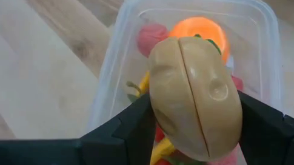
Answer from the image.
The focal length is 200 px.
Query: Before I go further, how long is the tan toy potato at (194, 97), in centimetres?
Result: 5.4 centimeters
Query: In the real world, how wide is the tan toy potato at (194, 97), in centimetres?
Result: 3.5 centimeters
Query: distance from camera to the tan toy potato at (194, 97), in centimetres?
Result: 7.1 centimeters
